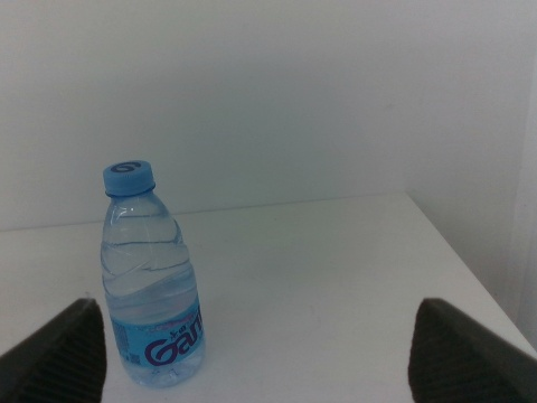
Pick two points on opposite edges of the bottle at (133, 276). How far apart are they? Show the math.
Actual size ≈ 6.2 cm
Edges: (103, 282), (190, 265)
Apparent size = sqrt((190 - 103)^2 + (282 - 265)^2) = 89 px
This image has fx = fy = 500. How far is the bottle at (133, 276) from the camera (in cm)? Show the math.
Distance from the camera = focal length * actual size / apparent size = 500 * 6.2 / 89 = 34.8 cm
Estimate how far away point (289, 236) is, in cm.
57.8
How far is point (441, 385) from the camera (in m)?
0.104
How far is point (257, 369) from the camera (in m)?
0.379
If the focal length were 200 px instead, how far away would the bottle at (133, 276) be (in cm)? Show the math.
Distance from the camera = focal length * actual size / apparent size = 200 * 6.2 / 89 = 13.9 cm
